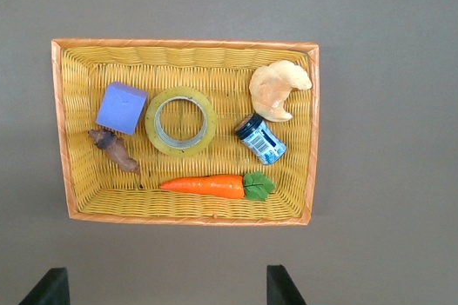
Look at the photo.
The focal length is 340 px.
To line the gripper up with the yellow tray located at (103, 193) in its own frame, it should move 5.4 inches to the left and 2.6 inches down.
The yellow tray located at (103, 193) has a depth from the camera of 23.1 inches.
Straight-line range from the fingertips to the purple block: 14.9 inches.
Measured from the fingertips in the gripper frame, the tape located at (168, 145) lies 0.8 inches to the left, 0.9 inches up and 15.0 inches forward.
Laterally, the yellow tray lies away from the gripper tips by 5.4 inches to the left.
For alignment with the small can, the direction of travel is right.
